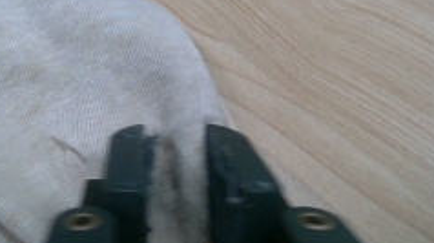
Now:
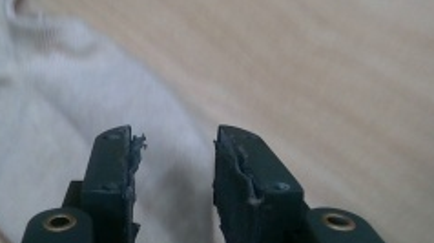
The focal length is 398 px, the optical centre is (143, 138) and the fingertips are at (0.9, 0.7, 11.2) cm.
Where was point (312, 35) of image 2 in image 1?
out of view
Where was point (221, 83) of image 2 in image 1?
[234, 43]
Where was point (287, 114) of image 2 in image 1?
[317, 82]
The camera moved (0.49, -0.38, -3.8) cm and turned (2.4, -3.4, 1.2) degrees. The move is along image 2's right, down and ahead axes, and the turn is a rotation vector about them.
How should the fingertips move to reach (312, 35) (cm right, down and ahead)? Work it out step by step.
In image 1: out of view, so can't triangulate
Depth by eye ≈ 18.8 cm
Right of the camera = (x - centre x) · depth / focal length = (312 - 143) · 18.8 / 398 = 8.0 cm
Down from the camera = (y - centre y) · depth / focal length = (35 - 138) · 18.8 / 398 = -4.9 cm
Offset = (right, down, depth) - fingertips = (8.0, -4.9, 18.8) - (0.9, 0.7, 11.2) = (7.1, -5.6, 7.6) cm
Between the fingers? no
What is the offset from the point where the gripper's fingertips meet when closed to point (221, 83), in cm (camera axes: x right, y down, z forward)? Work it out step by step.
In image 1: (234, 43)
Lens distortion: small
Corrected for the turn = (234, 43) rotated by (-2.4, 3.4, -1.2) degrees = (256, 57)
Shift in x = 256 - 221 = 35 px
Pixels from centre = 256 - 143 = 113 px
Depth = (focal length · move right - pixels from centre · move ahead) / shift = (398 · 0.49 - 113 · (-3.8)) / 35 = (195.02 - (-429.4)) / 35 = 624.42 / 35 = 17.8 cm
Right of the camera = (x - centre x) · depth / focal length = (221 - 143) · 17.8 / 398 = 3.5 cm
Down from the camera = (y - centre y) · depth / focal length = (83 - 138) · 17.8 / 398 = -2.5 cm
Offset = (right, down, depth) - fingertips = (3.5, -2.5, 17.8) - (0.9, 0.7, 11.2) = (2.6, -3.2, 6.6) cm
Between the fingers? no
